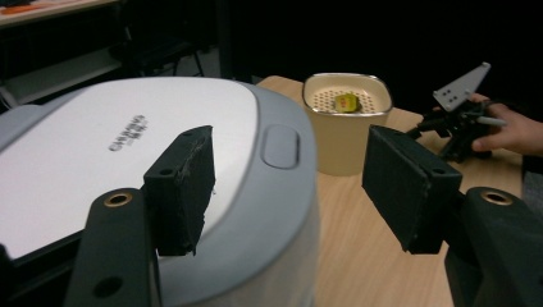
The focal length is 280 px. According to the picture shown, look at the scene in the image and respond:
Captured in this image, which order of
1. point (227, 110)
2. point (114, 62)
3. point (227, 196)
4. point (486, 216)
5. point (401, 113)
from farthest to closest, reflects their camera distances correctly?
point (114, 62) > point (401, 113) > point (227, 110) > point (227, 196) > point (486, 216)

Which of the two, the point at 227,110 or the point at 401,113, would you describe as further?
the point at 401,113

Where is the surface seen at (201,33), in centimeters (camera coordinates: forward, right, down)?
(245.6, -62.1, -106.5)

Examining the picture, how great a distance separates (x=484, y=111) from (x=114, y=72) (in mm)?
2101

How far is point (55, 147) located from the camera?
166mm

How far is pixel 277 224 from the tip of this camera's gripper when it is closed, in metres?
0.041

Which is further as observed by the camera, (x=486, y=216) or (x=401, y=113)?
(x=401, y=113)

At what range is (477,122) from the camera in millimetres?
435

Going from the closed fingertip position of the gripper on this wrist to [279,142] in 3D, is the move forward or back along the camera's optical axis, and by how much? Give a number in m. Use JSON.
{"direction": "forward", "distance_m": 0.059}

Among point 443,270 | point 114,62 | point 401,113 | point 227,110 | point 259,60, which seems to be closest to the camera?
point 227,110

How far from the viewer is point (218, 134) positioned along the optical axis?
0.172 m

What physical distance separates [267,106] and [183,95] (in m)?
0.066

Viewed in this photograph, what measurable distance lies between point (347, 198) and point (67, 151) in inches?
15.24

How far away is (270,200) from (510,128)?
477 millimetres

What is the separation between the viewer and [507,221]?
61mm

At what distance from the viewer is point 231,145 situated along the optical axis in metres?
0.164

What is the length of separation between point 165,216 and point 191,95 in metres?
0.151

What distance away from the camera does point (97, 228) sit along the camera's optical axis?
61 millimetres

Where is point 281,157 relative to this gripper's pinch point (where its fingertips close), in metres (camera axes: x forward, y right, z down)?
(0.049, 0.001, 0.007)

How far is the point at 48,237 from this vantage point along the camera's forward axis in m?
0.113

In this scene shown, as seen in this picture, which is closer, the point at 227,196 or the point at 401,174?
the point at 401,174

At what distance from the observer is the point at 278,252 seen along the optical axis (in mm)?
119

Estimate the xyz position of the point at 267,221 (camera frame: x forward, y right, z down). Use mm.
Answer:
(126, -2, 31)

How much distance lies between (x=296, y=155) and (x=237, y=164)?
3.4 centimetres

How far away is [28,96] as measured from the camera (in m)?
1.596

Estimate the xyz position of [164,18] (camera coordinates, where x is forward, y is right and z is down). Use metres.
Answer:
(1.828, -0.709, -0.896)

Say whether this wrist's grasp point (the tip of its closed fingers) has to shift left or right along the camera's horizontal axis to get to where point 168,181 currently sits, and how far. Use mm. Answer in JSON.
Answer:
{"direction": "left", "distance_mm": 32}
